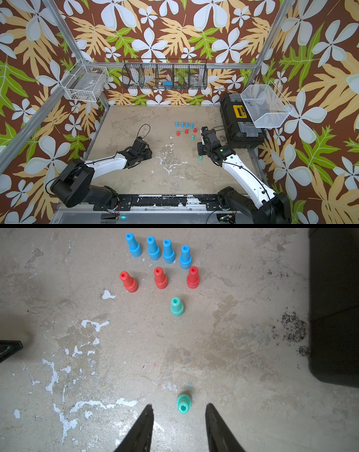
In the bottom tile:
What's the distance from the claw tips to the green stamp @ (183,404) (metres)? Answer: About 0.109 m.
